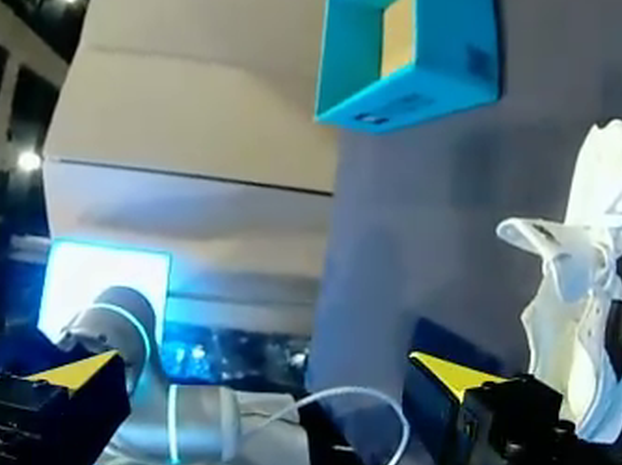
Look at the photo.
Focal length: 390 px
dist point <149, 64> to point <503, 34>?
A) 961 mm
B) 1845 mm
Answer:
B
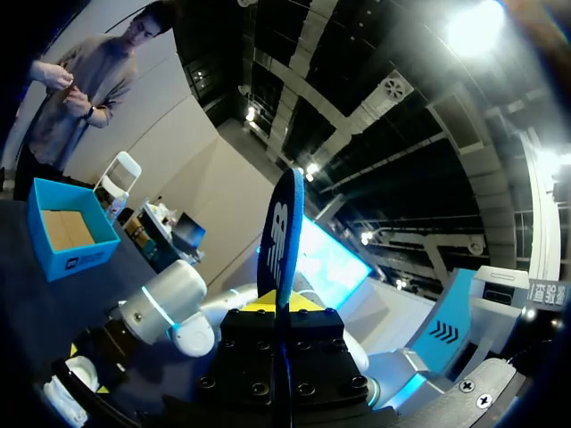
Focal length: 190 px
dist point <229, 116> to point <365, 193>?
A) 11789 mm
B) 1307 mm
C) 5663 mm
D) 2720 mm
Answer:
C
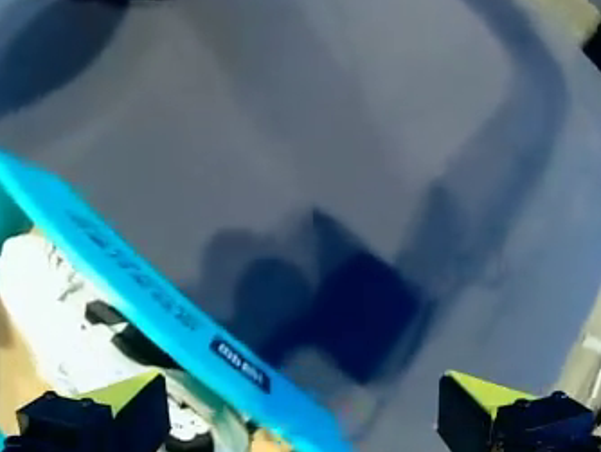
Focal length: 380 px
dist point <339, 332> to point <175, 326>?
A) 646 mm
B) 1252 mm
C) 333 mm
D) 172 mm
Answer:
D
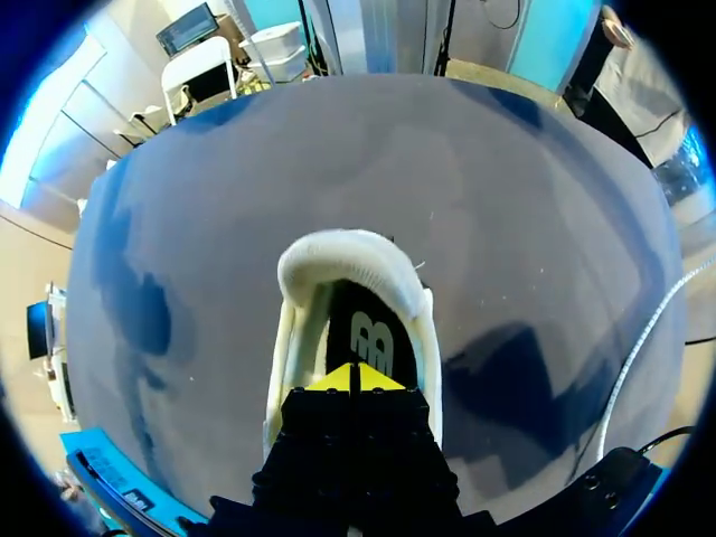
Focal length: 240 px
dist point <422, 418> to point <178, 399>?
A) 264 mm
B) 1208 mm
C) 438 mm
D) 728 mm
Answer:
A
